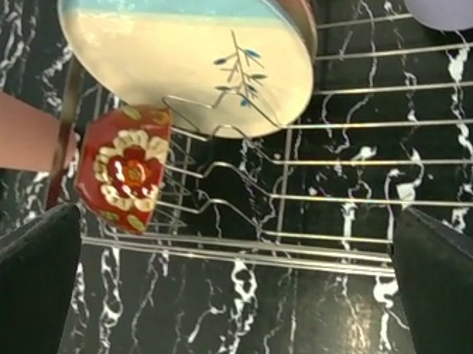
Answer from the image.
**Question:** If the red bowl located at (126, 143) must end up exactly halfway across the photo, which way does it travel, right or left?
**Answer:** right

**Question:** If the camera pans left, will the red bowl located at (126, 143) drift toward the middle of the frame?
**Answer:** yes

